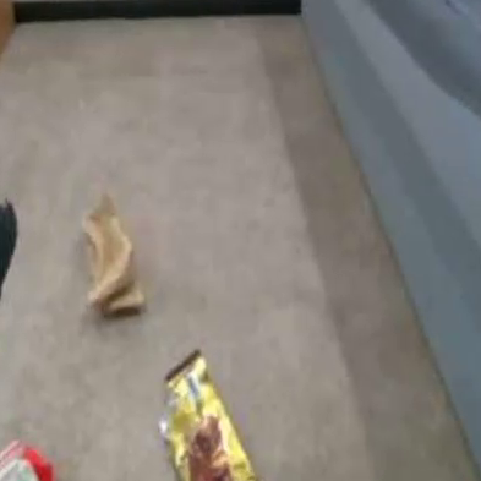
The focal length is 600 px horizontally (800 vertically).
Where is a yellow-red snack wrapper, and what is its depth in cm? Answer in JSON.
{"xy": [207, 449], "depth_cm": 63.6}
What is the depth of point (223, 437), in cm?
64.6
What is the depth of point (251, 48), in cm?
153.3
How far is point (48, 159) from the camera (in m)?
1.131
